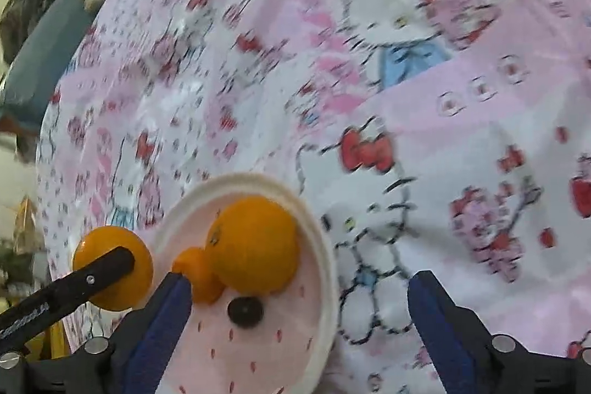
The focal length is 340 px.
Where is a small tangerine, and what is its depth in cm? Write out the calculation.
Position in the image: (199, 275)
Edge pixels: (181, 251), (216, 300)
Size in pixels = sqrt((216 - 181)^2 + (300 - 251)^2) = 60 px
Actual size ≈ 4.5 cm
Depth = focal length * actual size / size in pixels = 340 * 4.5 / 60 = 25.5 cm
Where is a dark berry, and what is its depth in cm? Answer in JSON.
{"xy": [245, 311], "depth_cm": 21.8}
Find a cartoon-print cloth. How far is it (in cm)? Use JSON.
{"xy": [505, 129], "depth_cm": 15.4}
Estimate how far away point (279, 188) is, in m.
0.227
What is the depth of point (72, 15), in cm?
56.6
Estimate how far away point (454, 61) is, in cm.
18.6
